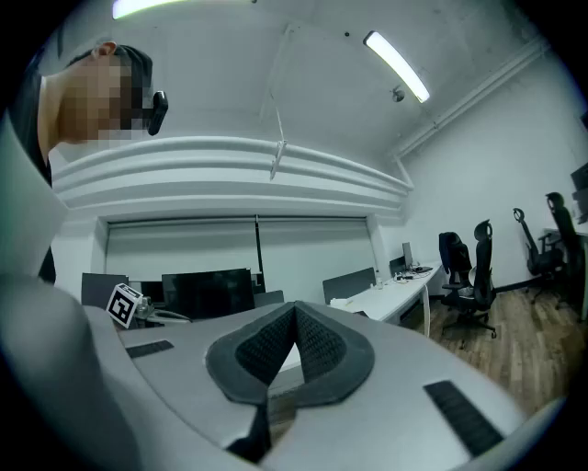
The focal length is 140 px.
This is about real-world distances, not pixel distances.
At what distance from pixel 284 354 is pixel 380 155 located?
12.161ft

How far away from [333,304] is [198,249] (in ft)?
4.644

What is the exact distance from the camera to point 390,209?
2365 mm

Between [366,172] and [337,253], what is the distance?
106.8 centimetres

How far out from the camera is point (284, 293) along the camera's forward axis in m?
1.408

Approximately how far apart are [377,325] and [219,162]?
127.6 cm

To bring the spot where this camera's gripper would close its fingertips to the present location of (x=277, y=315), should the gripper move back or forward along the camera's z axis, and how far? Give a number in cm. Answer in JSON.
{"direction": "back", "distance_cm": 2.1}

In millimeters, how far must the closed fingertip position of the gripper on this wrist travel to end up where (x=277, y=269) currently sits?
1404

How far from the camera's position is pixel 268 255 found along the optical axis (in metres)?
1.470

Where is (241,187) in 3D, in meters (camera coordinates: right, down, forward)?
(-0.547, -0.467, 1.299)

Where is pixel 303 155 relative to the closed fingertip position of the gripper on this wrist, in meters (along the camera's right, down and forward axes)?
(0.072, -0.709, 0.972)

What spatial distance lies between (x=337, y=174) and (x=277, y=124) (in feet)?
4.188

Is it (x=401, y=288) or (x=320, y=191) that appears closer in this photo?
(x=401, y=288)

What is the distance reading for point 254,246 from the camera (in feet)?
4.721

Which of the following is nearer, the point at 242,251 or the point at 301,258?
the point at 242,251

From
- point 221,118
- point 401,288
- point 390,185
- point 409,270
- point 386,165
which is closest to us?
point 401,288

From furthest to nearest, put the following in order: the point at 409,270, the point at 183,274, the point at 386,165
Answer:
the point at 386,165 > the point at 409,270 > the point at 183,274

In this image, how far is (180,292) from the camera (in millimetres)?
732

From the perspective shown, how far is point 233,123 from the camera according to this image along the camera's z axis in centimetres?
148.9

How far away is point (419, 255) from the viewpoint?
2.144 metres

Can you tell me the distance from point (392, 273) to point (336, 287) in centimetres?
113.7

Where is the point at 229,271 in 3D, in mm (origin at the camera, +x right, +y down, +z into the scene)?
(-458, 261, 885)

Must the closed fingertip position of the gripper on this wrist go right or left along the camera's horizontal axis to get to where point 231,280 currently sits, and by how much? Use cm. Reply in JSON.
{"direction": "left", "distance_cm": 43.7}

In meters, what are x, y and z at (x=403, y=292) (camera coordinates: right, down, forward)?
(1.016, 0.557, 1.057)

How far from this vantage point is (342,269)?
1.773 metres

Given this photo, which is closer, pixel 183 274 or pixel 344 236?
pixel 183 274

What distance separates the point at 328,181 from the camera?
1.702m
